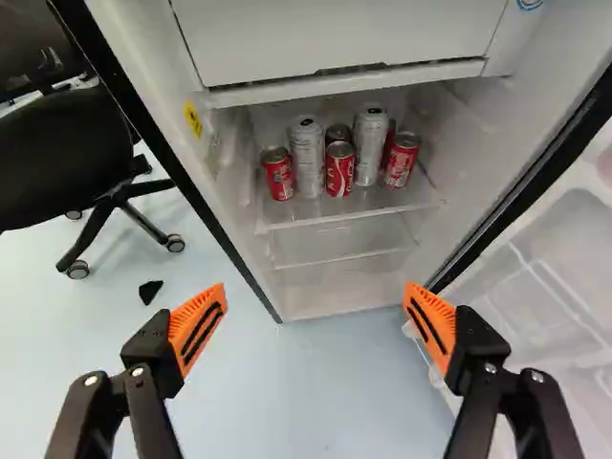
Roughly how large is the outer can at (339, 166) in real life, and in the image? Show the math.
True size ≈ 10.9 cm
Edge pixels: (339, 141), (339, 196)
Apparent size = 196 − 141 = 55 px
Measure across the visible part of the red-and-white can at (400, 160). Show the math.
True size ≈ 5.5 cm
Edge pixels: (389, 157), (415, 164)
Apparent size = √((415 − 389)² + (164 − 157)²) = 27 px
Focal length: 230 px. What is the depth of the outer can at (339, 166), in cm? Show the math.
Distance = focal length × true size / apparent size = 230 × 10.9 / 55 = 45.6 cm
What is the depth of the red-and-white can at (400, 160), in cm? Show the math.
Distance = focal length × true size / apparent size = 230 × 5.5 / 27 = 46.9 cm
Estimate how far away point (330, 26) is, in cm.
22.4
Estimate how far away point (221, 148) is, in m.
0.315
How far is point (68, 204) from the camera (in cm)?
56.0
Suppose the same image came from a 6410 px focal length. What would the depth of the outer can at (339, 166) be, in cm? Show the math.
Distance = focal length × true size / apparent size = 6410 × 10.9 / 55 = 1270.3 cm
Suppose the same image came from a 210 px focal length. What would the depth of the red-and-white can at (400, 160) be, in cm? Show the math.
Distance = focal length × true size / apparent size = 210 × 5.5 / 27 = 42.8 cm
